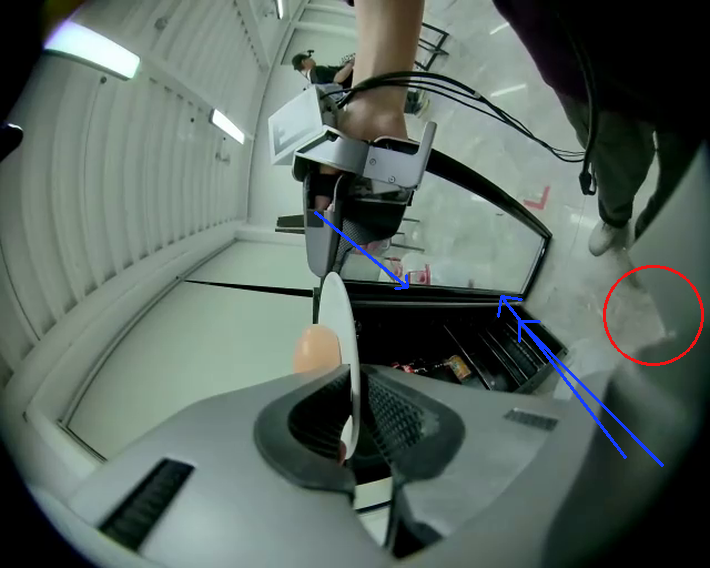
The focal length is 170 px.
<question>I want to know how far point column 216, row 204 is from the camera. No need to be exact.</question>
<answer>Roughly 2.4 m from the viewpoint.</answer>
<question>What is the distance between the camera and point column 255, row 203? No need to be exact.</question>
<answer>The camera is 3.5 m from point column 255, row 203.</answer>
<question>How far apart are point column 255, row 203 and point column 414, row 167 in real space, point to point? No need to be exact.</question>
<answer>That's roughly 4.5 m.</answer>
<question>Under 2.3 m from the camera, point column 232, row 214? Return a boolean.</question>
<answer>False</answer>
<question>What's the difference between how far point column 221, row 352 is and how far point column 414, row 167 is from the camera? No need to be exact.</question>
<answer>Looks like 0.8 m.</answer>
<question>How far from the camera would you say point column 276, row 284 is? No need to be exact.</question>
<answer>1.8 m from the camera.</answer>
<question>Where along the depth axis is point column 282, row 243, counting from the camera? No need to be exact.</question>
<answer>Close to 3.3 m.</answer>
